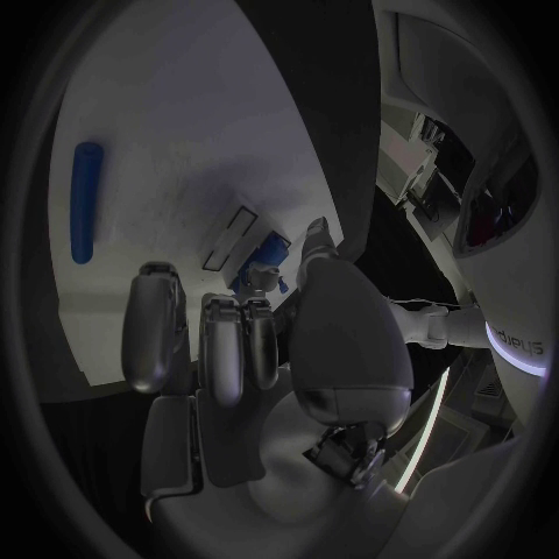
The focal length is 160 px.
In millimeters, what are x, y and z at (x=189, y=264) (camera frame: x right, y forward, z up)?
(-76, 125, 10)

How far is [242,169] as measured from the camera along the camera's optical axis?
96 millimetres

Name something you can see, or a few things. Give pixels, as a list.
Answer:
- bar (85,202)

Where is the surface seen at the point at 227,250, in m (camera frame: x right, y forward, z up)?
(-0.040, 0.127, 0.019)

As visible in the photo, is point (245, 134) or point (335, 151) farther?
point (335, 151)

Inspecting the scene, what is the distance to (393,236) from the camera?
1123 mm

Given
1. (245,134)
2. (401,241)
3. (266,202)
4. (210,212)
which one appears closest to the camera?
(245,134)

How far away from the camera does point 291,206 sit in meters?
0.15

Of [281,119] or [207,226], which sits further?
[207,226]

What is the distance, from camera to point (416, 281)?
3.289 feet

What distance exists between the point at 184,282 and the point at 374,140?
26.2 cm

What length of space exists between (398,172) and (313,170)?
4.670 ft

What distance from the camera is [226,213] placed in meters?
0.11

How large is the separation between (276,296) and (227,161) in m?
0.24

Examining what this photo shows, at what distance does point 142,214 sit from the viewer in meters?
0.07

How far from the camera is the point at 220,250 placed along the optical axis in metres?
0.12

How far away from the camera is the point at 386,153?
942mm

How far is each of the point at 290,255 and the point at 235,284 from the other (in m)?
0.09
